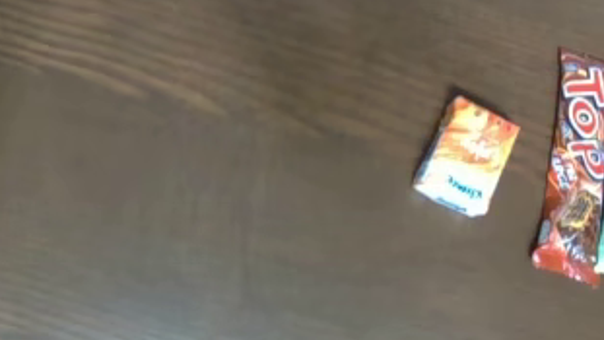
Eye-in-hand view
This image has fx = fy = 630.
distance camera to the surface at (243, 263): 457 mm
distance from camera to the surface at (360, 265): 465 mm
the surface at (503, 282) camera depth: 474 mm
